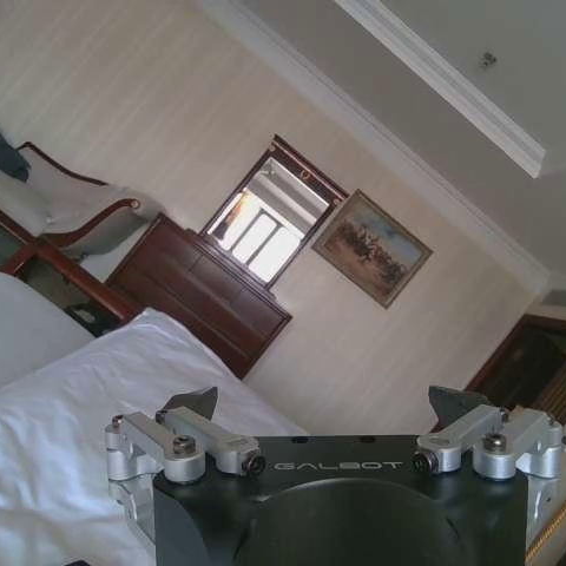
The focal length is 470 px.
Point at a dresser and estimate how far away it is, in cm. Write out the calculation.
Location: (175, 271)
Endpoints: (135, 247), (270, 342)
Span in the image = sqrt((270 - 135)**2 + (342 - 247)**2) = 165 px
Physical span ~ 112.7 cm
Depth = focal length * physical span / span in the image = 470 * 112.7 / 165 = 321.0 cm
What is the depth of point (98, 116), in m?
3.506
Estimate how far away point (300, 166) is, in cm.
360.7
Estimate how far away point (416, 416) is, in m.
3.846
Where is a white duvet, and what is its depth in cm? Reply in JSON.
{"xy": [15, 492], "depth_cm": 54.5}
